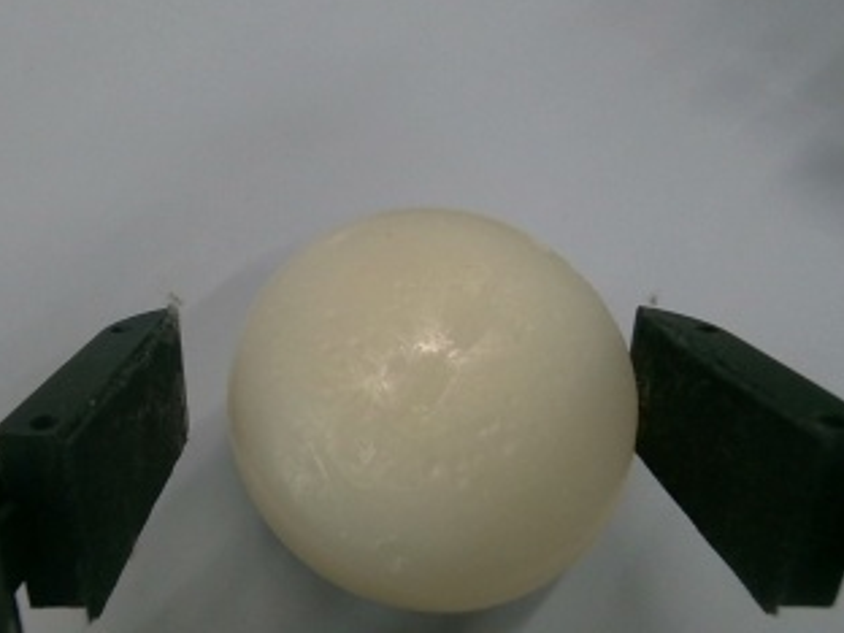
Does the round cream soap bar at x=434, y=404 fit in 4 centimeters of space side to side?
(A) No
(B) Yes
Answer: (A) No
